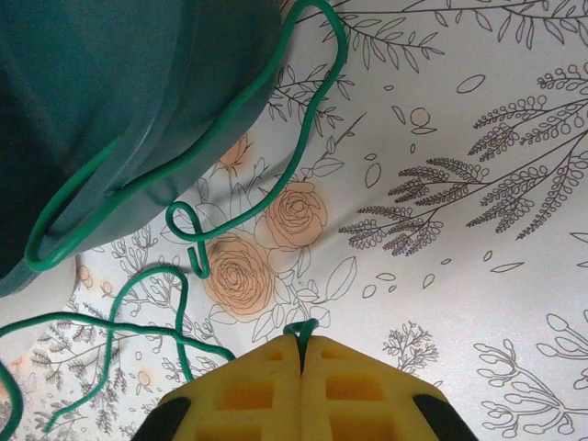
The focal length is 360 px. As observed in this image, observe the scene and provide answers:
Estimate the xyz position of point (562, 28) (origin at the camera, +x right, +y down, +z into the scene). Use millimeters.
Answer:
(70, -50, 93)

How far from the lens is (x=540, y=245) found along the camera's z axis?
0.105m

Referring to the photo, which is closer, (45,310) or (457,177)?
(457,177)

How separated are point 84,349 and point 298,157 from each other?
190 millimetres

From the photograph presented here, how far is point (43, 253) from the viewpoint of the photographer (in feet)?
0.304

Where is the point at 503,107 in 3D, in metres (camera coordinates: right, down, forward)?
(0.060, -0.032, 0.102)

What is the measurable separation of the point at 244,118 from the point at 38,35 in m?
0.139

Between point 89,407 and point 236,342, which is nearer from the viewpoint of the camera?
point 236,342

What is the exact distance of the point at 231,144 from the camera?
13.6 cm

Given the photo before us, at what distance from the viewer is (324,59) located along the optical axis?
0.122 metres

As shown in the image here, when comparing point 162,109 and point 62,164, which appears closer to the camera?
point 162,109

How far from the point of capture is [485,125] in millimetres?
105

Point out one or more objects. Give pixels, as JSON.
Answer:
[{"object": "green cable", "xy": [226, 116]}]

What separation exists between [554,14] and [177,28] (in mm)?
96

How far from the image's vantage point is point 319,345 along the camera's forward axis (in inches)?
3.31

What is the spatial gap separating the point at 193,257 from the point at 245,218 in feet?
0.132

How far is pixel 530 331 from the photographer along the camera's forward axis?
11.0 centimetres

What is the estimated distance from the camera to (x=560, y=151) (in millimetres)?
98
